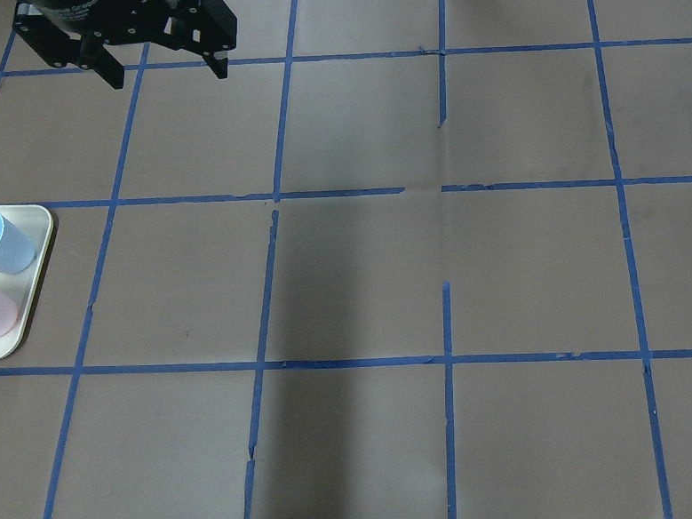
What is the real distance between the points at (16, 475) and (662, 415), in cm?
78.6
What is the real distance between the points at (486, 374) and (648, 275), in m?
0.252
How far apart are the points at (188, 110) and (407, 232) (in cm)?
40.1
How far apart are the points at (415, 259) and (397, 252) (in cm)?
2.6
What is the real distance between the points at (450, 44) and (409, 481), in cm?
63.4
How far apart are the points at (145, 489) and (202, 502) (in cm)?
7.3
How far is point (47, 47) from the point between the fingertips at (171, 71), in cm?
9.4
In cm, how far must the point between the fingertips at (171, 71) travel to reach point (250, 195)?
37.5
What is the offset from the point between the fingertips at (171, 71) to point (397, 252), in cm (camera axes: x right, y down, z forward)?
18.1, 18.5, 30.6
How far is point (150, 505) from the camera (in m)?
0.735
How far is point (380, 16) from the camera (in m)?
1.021
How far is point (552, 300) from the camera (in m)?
0.806
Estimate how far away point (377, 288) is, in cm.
82.7
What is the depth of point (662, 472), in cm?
72.0
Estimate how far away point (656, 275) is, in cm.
81.8
